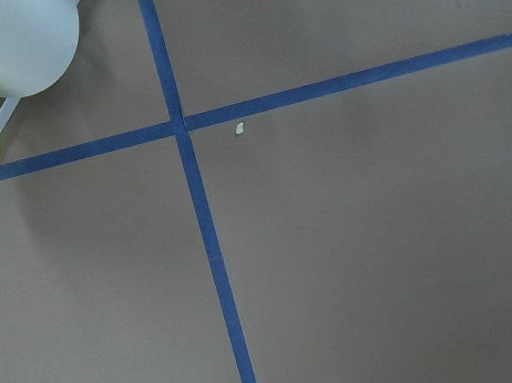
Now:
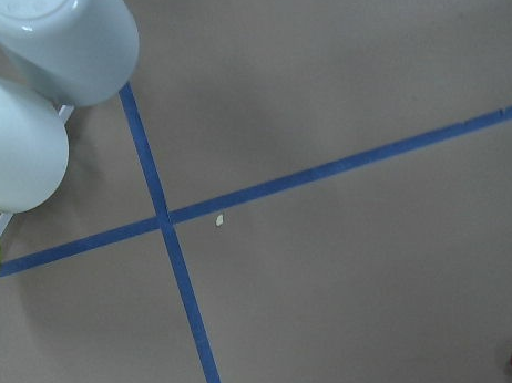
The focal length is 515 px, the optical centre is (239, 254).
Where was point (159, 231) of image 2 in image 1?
[172, 138]
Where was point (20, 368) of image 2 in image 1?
[20, 279]
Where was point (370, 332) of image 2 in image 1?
[395, 256]
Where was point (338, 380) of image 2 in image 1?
[358, 305]
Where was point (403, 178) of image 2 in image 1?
[441, 91]
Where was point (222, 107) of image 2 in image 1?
[246, 2]
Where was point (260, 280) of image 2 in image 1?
[281, 196]
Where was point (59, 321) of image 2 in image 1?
[62, 231]
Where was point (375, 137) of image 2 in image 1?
[412, 44]
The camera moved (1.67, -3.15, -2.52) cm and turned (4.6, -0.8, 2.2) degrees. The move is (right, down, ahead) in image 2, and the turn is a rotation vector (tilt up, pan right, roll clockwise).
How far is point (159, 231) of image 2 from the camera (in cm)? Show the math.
In image 1: (172, 138)
Lens distortion: small
With the camera's turn undone = (172, 138) rotated by (-4.6, 0.8, -2.2) degrees = (177, 183)
Shift in y = 183 − 231 = -48 px
Pixels from centre = 183 − 254 = -71 px
Depth = (focal length × move down − pixels from centre × move ahead) / shift = (515 × (-3.15) − (-71) × (-2.52)) / (-48) = (-1622.25 − 178.92) / (-48) = -1801.17 / (-48) = 37.5 cm
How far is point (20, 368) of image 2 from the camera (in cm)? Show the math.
In image 1: (20, 279)
Lens distortion: small
With the camera's turn undone = (20, 279) rotated by (-4.6, 0.8, -2.2) degrees = (29, 329)
Shift in y = 329 − 368 = -39 px
Pixels from centre = 329 − 254 = 75 px
Depth = (focal length × move down − pixels from centre × move ahead) / shift = (515 × (-3.15) − 75 × (-2.52)) / (-39) = (-1622.25 − (-189)) / (-39) = -1433.25 / (-39) = 36.8 cm
